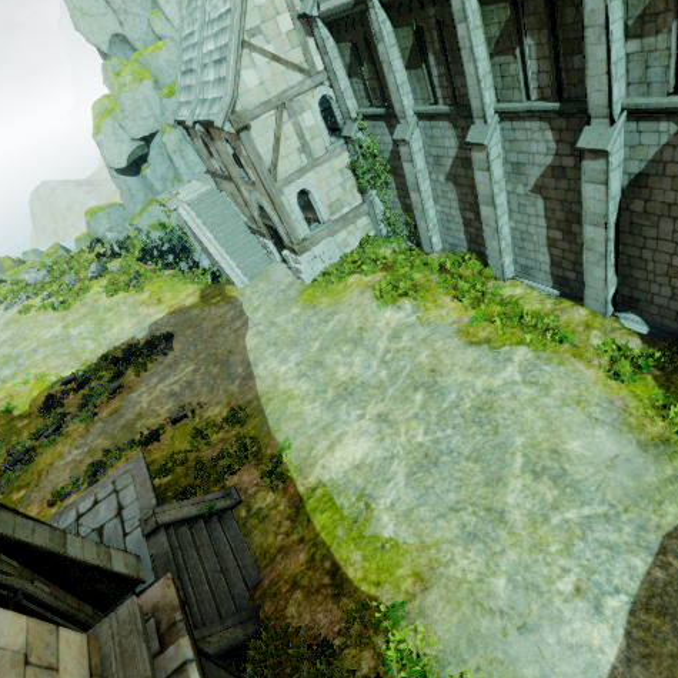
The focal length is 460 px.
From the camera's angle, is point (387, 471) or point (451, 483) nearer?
point (451, 483)

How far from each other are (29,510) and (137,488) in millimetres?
6105

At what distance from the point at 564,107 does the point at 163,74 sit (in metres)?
26.2

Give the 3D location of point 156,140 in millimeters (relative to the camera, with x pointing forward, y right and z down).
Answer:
(30024, -11879, -13008)

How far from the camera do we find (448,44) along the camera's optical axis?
12737mm

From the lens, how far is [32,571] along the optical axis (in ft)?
31.2

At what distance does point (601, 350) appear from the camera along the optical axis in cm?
1181

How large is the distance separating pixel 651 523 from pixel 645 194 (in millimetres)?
7288

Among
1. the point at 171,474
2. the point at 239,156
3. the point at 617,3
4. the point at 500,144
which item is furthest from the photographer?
the point at 239,156

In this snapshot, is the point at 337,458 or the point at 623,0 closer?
the point at 623,0

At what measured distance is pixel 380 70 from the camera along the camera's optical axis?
623 inches

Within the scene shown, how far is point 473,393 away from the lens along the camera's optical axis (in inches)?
485

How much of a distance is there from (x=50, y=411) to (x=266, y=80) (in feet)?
55.7

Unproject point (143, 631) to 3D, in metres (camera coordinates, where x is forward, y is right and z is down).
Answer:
(5.26, -2.16, 3.24)

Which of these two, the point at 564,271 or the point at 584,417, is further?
the point at 564,271

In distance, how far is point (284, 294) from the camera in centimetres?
2134

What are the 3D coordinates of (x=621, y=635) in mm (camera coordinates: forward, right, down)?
(7577, 4733, 4948)

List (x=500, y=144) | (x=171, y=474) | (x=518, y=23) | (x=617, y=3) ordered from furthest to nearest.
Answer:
(x=171, y=474)
(x=500, y=144)
(x=518, y=23)
(x=617, y=3)

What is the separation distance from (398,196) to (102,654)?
17.8m

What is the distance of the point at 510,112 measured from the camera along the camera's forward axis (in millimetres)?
12278

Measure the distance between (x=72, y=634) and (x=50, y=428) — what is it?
17735 millimetres

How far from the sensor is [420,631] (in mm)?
8630

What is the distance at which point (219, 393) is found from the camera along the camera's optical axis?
17.7 m
